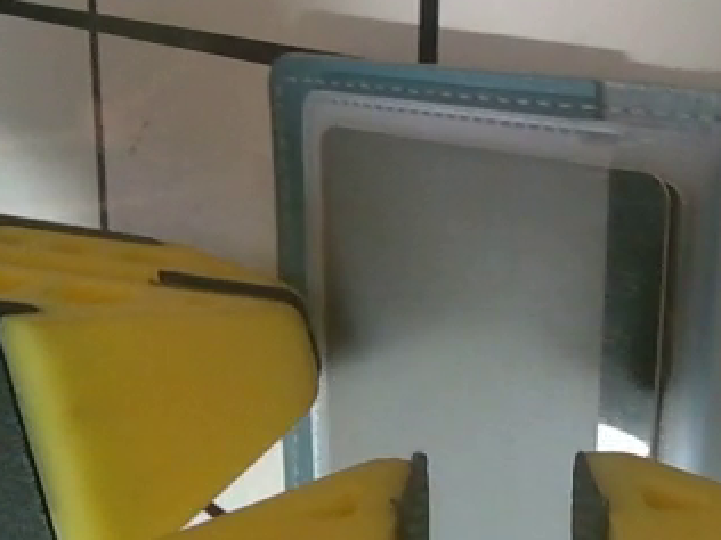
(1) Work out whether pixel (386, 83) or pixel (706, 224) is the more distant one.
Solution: pixel (386, 83)
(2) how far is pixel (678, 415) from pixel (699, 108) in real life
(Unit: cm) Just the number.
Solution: 3.5
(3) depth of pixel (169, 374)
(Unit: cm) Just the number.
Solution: 11.5
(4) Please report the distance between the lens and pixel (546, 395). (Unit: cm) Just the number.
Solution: 12.1
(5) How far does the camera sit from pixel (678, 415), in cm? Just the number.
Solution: 10.2
